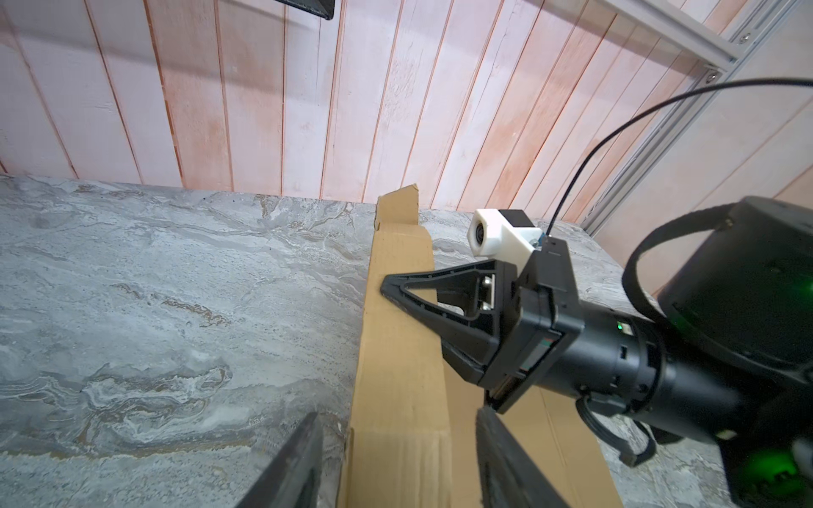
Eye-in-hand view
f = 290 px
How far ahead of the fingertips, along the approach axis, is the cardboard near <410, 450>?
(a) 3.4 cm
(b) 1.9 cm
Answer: b
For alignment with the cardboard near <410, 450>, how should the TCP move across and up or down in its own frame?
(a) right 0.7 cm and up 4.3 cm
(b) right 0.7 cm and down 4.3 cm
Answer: b
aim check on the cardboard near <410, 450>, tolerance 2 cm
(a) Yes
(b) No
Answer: b
